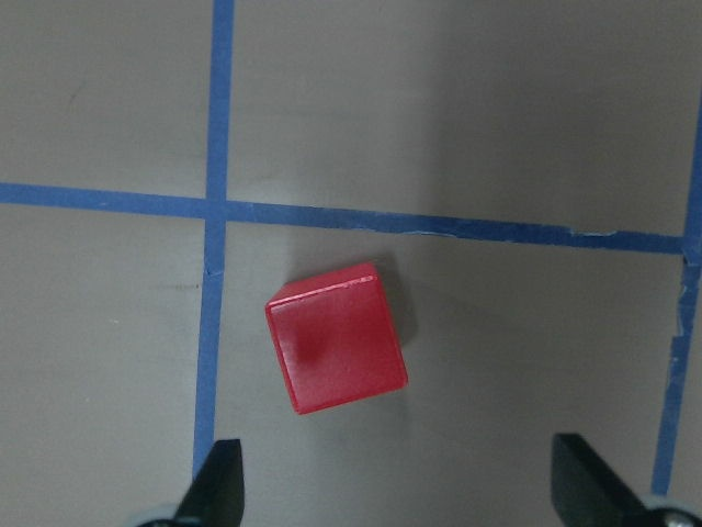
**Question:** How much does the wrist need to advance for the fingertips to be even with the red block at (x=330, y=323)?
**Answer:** 4.9 cm

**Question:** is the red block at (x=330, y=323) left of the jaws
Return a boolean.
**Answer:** true

